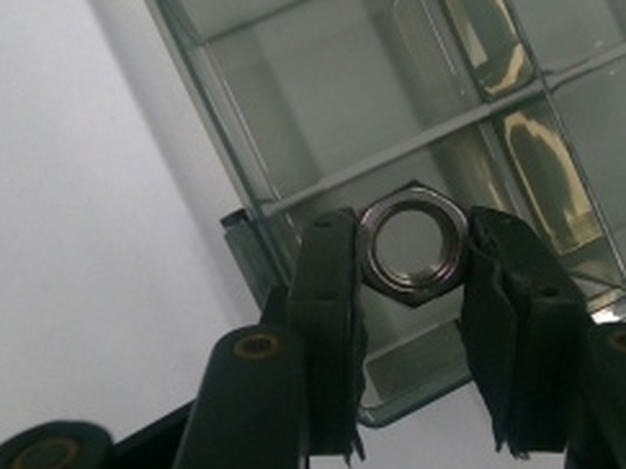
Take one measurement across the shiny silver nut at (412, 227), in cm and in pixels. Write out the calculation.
True size ≈ 2.0 cm
Edges: (412, 184), (412, 305)
Size in the image = 305 − 184 = 121 px
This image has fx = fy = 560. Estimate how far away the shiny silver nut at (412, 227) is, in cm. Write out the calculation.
Distance = focal length × true size ÷ size in the image = 560 × 2.0 ÷ 121 = 9.3 cm
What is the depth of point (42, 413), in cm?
14.5
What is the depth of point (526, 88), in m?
0.12
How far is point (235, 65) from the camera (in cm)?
14.6
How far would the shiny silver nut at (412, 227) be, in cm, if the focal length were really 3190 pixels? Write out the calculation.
Distance = focal length × true size ÷ size in the image = 3190 × 2.0 ÷ 121 = 52.7 cm
